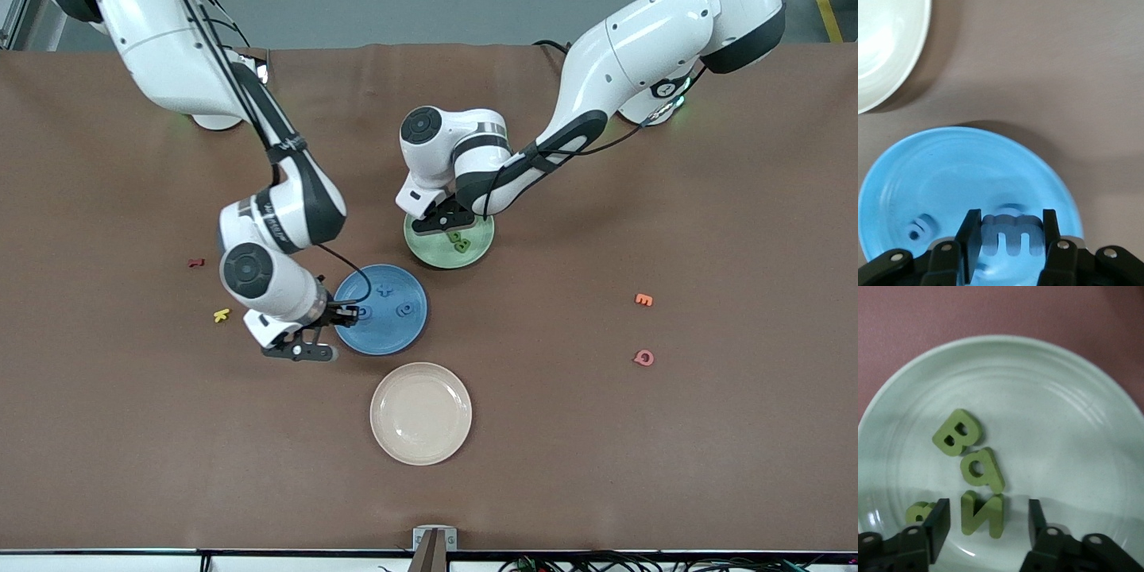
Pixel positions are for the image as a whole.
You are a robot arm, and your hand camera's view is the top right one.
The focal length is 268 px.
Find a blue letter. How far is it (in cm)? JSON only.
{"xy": [1011, 233], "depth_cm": 15.0}
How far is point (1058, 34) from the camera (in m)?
0.21
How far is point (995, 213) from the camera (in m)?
0.24
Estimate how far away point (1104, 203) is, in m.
0.24
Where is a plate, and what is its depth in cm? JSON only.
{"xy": [930, 173], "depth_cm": 24.4}
